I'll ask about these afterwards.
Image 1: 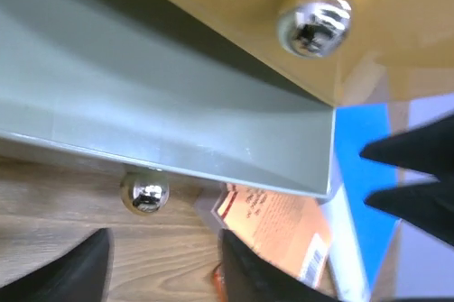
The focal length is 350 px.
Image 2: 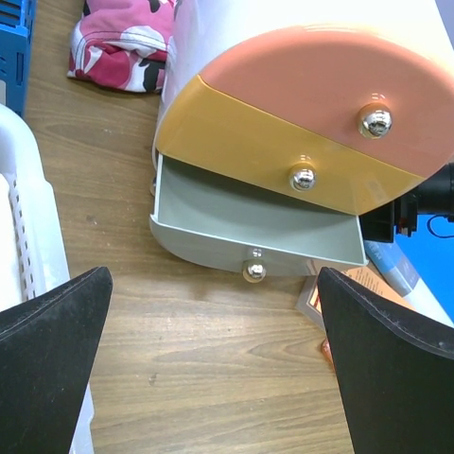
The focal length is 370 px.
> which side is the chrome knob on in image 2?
Right
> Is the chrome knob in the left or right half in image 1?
Left
